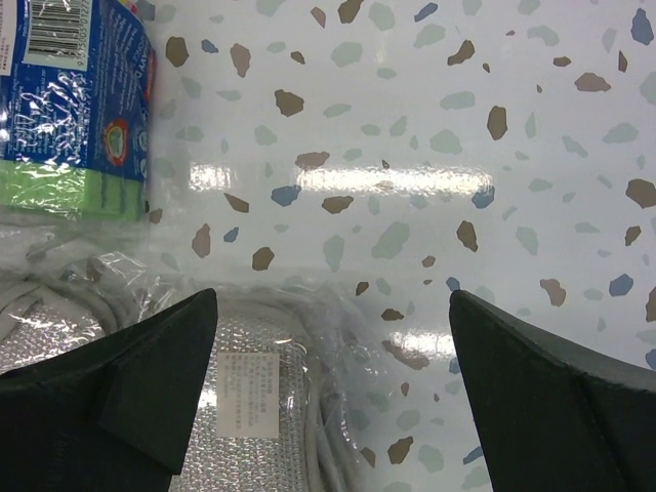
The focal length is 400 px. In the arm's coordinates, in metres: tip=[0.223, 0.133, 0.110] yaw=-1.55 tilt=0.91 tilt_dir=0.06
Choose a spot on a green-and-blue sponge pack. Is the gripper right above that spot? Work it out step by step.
Green-and-blue sponge pack: pixel (76, 56)
Going straight down, the gripper lands at: (343, 287)
Error right in the picture ~ -0.122 m
Error up in the picture ~ 0.111 m
Picture right, in the arm's axes = (cos(yaw), sin(yaw)) = (cos(-1.55), sin(-1.55)) = (0.021, -1.000)
Picture up, in the arm's axes = (-sin(yaw), cos(yaw)) = (1.000, 0.021)
Move = error right * picture right + error up * picture up = -0.122 * (0.021, -1.000) + 0.111 * (1.000, 0.021) = (0.108, 0.124) m
New position = tip + move = (0.223, 0.133) + (0.108, 0.124) = (0.331, 0.257) m
Length of the move = sqrt(0.108**2 + 0.124**2) = 0.164 m
Lined up (within 0.02 m)? 0.164 >= 0.02, so no
